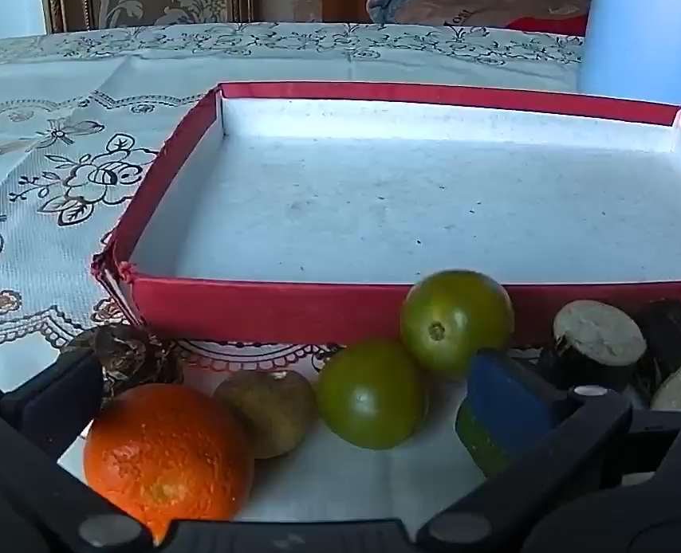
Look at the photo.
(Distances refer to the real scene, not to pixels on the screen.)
spatial distance the spot at (168, 72) to the spot at (372, 261) - 31.1 cm
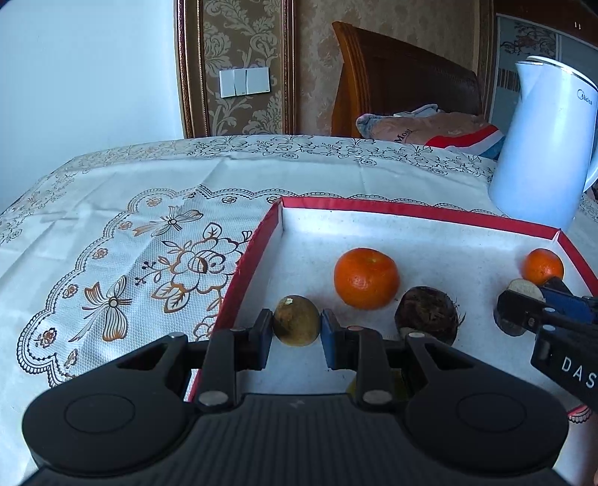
spatial distance the spot at (443, 204) to the spot at (446, 45) - 195.1 cm
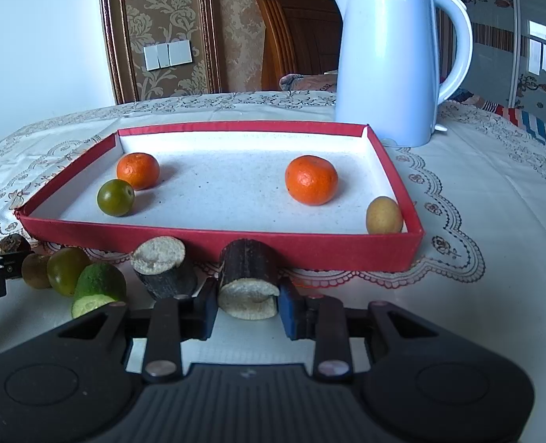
spatial distance the spot at (250, 308) to the spot at (105, 140) - 30.0 cm
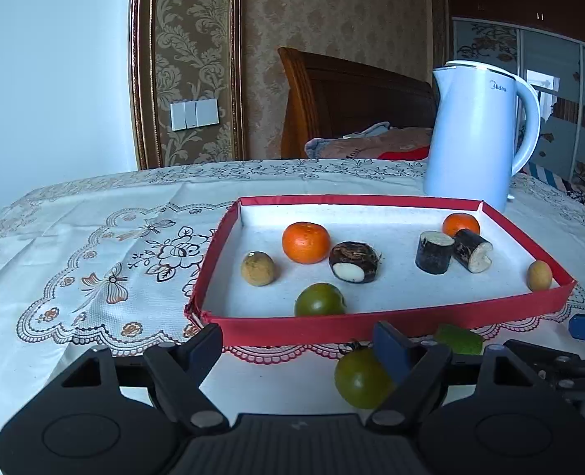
spatial distance the spot at (404, 24) to the spot at (300, 72) - 137.8 cm
